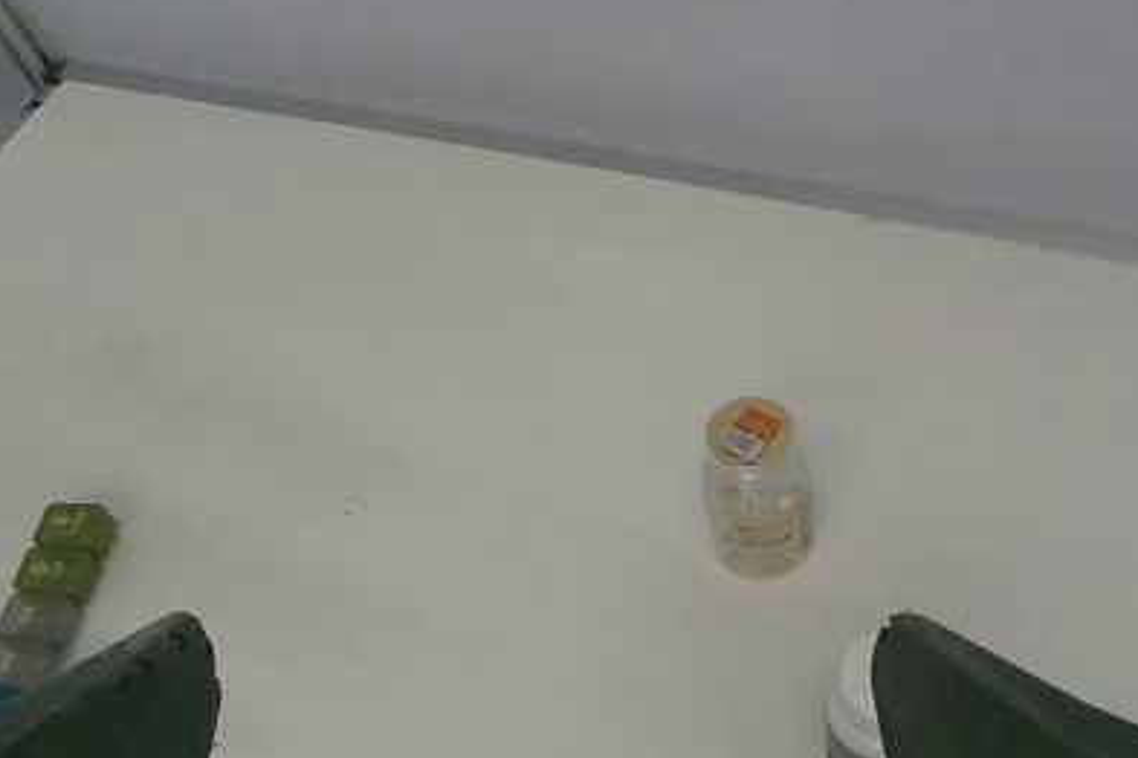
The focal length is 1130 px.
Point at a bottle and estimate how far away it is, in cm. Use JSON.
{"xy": [757, 475], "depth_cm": 49.5}
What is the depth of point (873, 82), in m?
0.629
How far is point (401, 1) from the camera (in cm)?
74.0
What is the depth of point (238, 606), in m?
0.622
